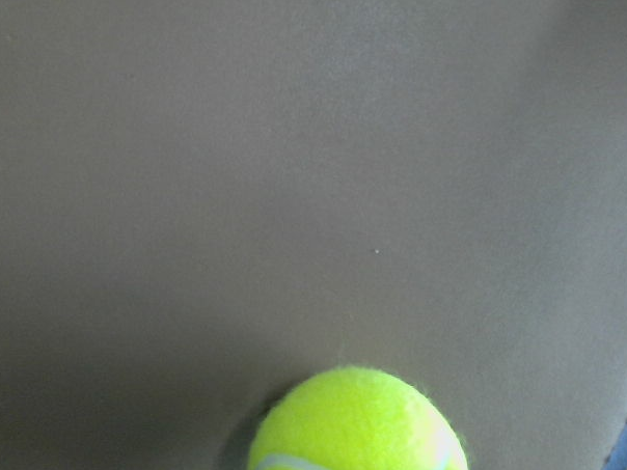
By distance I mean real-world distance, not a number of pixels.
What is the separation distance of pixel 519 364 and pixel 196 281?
0.13m

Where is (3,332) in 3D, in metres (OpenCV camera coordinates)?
(-0.107, 0.034, 0.165)

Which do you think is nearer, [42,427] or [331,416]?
[331,416]

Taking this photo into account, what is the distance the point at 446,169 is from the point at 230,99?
86mm

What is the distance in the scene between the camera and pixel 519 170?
0.19 m

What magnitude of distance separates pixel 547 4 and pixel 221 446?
213 millimetres

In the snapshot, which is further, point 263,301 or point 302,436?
point 263,301

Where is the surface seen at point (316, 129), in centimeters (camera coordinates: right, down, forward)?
(0.1, -3.9, 17.8)

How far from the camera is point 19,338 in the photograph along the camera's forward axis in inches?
6.51

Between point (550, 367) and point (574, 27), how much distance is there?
138mm

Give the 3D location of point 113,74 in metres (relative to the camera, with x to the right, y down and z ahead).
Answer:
(-0.070, -0.057, 0.167)

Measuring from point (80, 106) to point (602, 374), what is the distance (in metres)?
0.23

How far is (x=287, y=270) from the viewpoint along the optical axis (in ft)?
0.59

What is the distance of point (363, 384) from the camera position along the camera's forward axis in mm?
140

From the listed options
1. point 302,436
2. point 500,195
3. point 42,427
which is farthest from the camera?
point 500,195

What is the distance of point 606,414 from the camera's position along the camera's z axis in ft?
0.65

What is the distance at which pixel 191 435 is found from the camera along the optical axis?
0.574 feet

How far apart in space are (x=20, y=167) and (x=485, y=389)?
19.0 centimetres

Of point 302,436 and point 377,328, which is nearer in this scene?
point 302,436

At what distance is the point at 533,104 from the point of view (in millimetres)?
191

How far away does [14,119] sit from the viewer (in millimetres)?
163

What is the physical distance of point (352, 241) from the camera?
182mm

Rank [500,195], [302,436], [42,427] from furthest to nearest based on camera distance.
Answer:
[500,195], [42,427], [302,436]
